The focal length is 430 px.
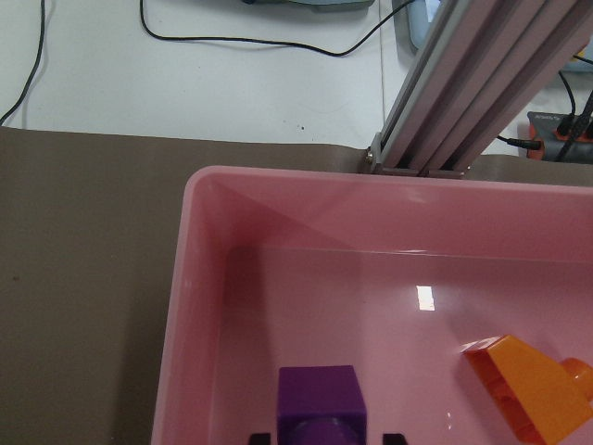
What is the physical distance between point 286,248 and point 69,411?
0.17 metres

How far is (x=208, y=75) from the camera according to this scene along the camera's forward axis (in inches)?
19.11

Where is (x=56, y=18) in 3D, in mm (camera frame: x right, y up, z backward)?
(-282, 242, -501)

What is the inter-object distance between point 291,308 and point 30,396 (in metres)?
0.17

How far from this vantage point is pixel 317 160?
0.33 m

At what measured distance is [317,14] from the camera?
20.66 inches

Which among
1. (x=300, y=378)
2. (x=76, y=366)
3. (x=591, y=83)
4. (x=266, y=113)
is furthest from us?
(x=591, y=83)

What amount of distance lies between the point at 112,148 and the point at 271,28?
278mm

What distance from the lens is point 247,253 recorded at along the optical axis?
303 millimetres

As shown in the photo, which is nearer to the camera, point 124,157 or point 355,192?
point 355,192

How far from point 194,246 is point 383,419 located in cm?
16.4

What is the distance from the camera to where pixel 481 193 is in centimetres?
22.7

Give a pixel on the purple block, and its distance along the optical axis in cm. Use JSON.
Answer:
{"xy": [321, 402], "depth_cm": 14.6}

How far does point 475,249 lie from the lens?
0.991 ft

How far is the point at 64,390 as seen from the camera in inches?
10.59

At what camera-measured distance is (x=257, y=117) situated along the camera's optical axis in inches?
18.53

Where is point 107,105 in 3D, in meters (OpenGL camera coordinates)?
(-0.205, 0.129, -0.464)

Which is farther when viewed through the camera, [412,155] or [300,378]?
[412,155]
